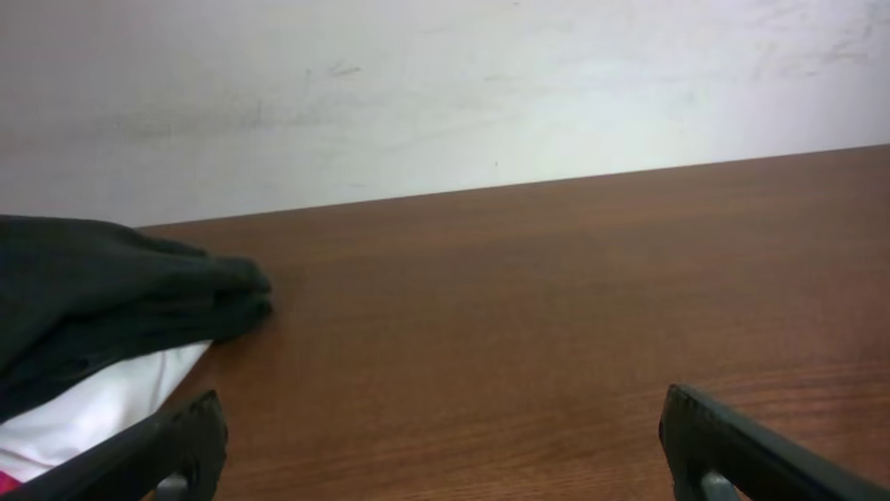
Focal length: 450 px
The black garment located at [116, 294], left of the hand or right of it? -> left
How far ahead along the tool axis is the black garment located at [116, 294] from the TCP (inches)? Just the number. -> 7
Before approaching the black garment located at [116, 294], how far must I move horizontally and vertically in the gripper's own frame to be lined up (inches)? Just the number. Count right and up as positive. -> -8, -3
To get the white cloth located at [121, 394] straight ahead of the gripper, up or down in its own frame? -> down
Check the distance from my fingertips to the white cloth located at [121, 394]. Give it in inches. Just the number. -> 11
